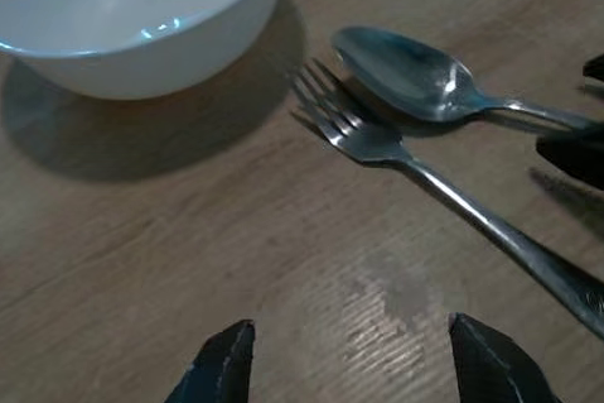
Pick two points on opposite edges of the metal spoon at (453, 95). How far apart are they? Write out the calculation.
True size ≈ 2.4 cm
Edges: (442, 121), (467, 68)
Size in pixels = √((467 - 442)² + (121 - 68)²) = 59 px
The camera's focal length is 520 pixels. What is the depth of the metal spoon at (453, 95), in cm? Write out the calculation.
Distance from the camera = focal length · true size / size in pixels = 520 · 2.4 / 59 = 21.2 cm
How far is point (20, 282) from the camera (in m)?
0.194
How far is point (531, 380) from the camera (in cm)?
7.9
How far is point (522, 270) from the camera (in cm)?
17.3
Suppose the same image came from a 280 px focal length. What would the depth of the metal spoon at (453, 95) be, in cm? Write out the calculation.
Distance from the camera = focal length · true size / size in pixels = 280 · 2.4 / 59 = 11.4 cm
